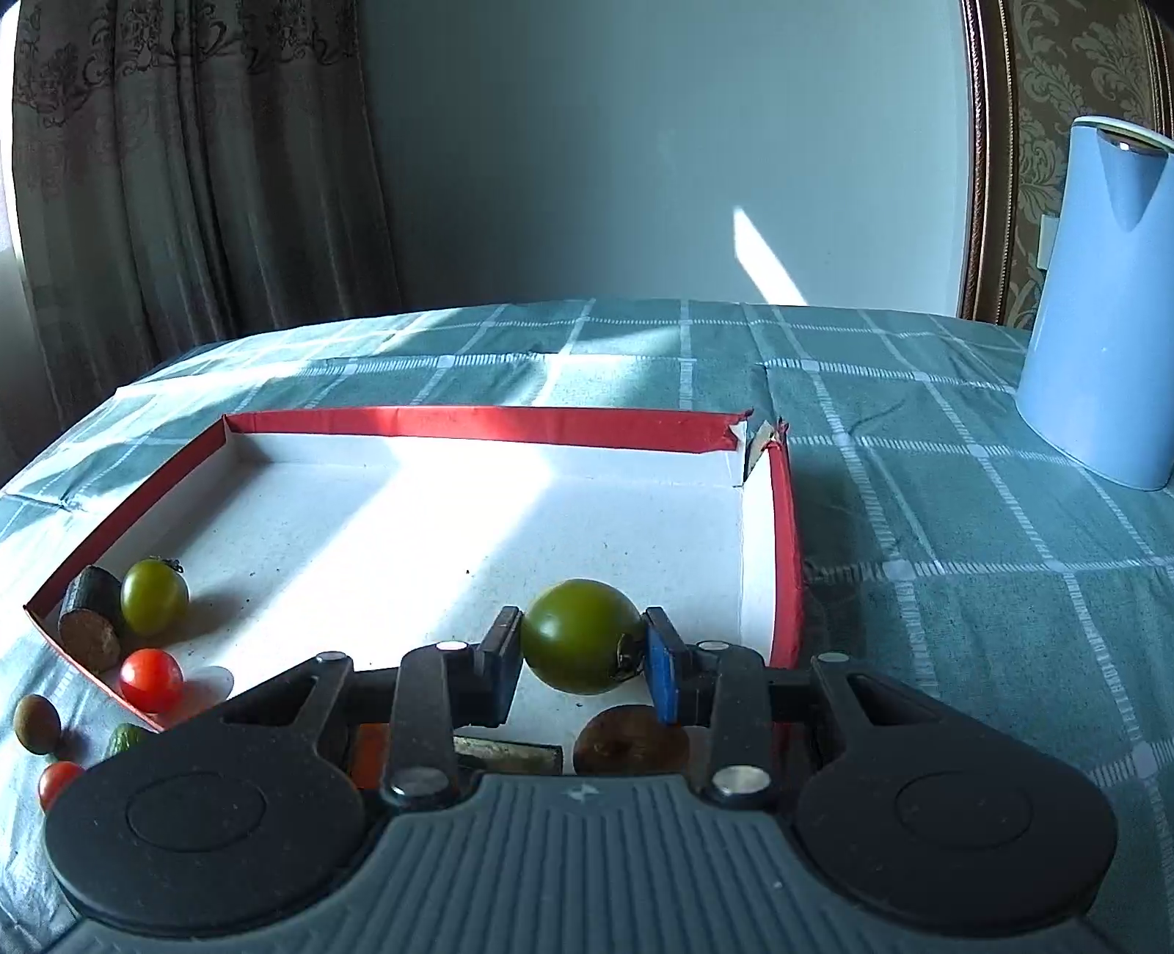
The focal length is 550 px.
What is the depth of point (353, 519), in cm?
24.6
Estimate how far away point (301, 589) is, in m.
0.209
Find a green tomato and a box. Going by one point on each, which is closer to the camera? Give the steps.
Green tomato: pixel (580, 637), depth ≈ 12.2 cm
Box: pixel (786, 529), depth ≈ 17.4 cm
Compare the depths: 12.2 < 17.4
Answer: green tomato
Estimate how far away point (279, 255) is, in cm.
89.4
